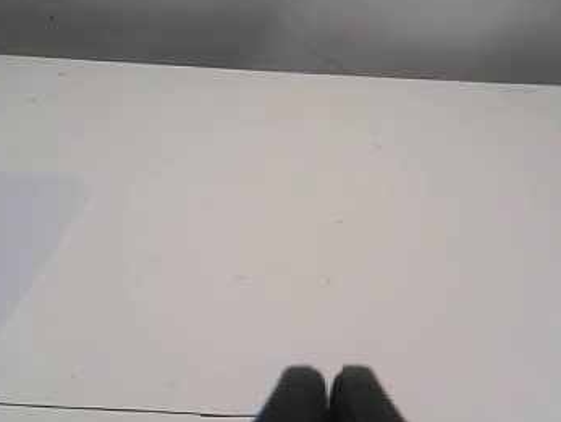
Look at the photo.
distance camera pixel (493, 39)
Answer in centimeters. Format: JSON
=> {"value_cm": 70}
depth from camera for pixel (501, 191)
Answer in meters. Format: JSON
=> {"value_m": 0.51}
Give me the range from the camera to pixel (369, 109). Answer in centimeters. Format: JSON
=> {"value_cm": 62}
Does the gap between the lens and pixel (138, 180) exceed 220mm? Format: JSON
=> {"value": true}
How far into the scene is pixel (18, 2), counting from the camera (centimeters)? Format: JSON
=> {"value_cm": 74}
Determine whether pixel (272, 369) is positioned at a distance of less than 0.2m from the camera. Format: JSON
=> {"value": false}
